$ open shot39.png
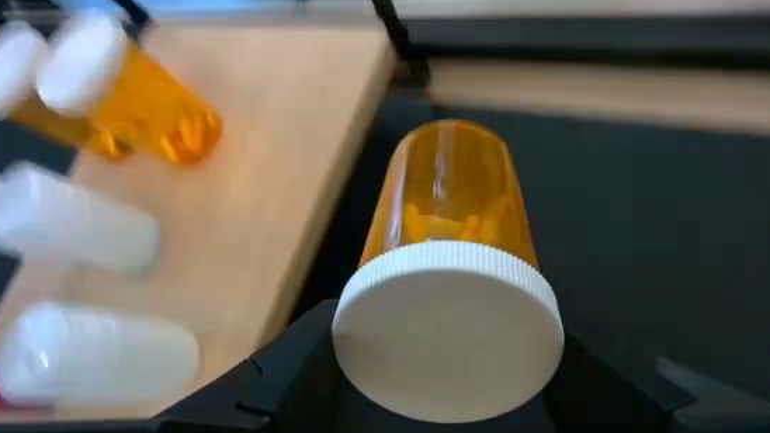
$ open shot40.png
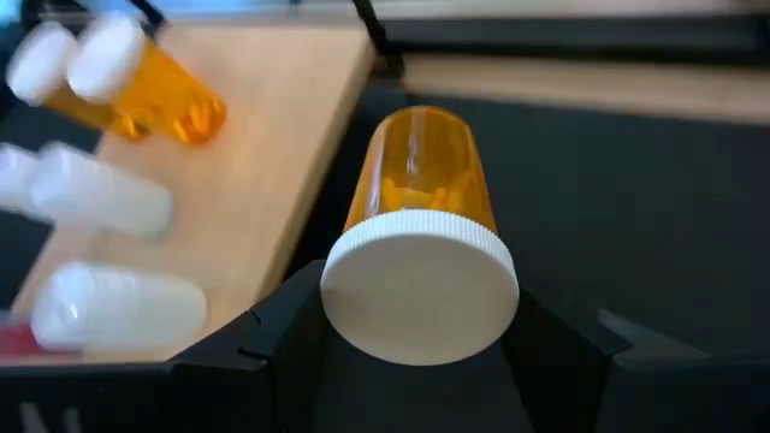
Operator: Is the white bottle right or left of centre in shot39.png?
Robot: Left
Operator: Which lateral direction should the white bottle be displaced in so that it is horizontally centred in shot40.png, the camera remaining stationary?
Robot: Right
